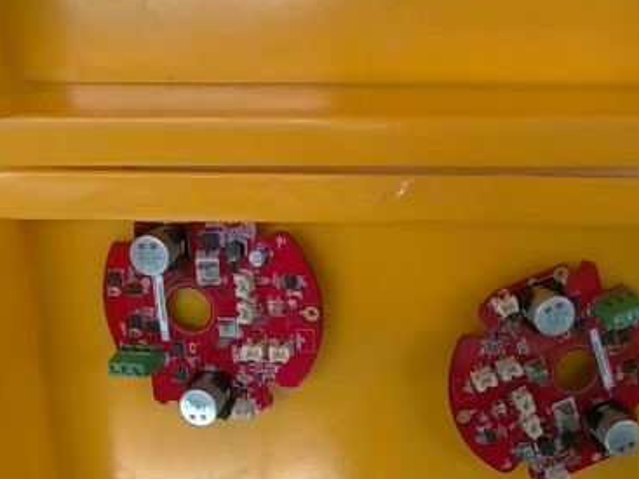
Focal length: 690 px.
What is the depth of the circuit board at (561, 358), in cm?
28.2
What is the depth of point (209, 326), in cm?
27.3
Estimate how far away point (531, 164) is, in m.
0.201
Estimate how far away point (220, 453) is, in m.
0.298
